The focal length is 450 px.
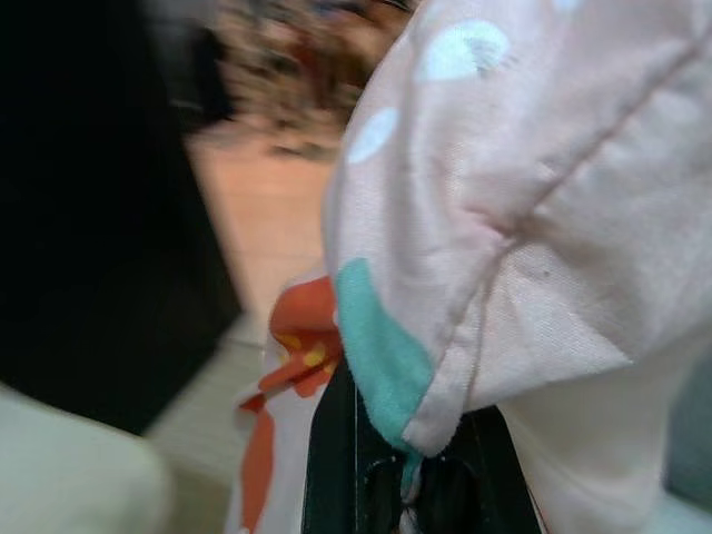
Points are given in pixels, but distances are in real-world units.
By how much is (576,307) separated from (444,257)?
2.1 centimetres

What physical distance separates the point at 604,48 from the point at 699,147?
2.0cm

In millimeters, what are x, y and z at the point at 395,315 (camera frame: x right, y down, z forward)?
(6, 8, 65)

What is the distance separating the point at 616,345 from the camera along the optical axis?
6.7 cm

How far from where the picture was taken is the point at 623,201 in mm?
63

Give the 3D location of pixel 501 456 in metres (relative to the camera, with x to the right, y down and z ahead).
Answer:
(0.021, 0.029, 0.066)

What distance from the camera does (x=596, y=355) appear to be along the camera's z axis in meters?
0.07

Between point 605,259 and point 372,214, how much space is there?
3.5 centimetres

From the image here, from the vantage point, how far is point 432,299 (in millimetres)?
63

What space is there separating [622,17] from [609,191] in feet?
0.09

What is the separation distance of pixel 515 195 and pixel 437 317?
21mm

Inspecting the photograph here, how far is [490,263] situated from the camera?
0.06 m

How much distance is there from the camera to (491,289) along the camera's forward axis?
64 millimetres

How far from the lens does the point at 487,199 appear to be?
67mm

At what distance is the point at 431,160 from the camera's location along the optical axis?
0.229 feet

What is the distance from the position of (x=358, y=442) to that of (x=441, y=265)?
1.15 inches

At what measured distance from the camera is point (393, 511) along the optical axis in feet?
0.22

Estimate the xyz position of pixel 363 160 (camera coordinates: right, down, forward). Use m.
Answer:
(0.001, -0.017, 0.077)
